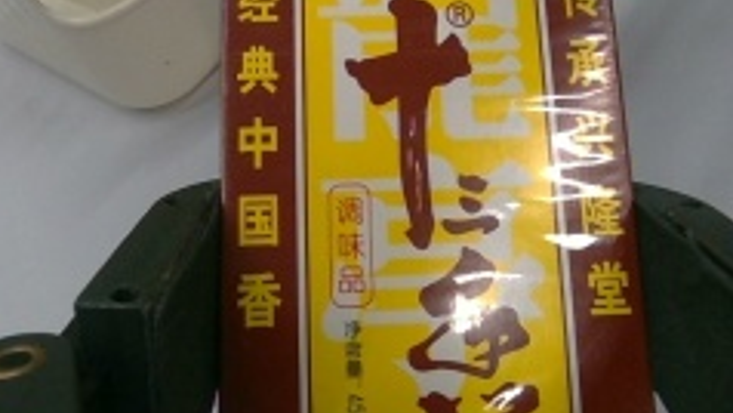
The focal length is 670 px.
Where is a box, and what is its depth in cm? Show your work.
Pixel: (432, 315)
Opposite edges: (226, 135), (623, 135)
Span in the image = 623 - 226 = 397 px
Real span: about 5.1 cm
Depth = focal length * real span / span in the image = 670 * 5.1 / 397 = 8.6 cm
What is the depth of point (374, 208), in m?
0.09
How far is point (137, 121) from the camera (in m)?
0.24
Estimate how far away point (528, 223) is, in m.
0.09
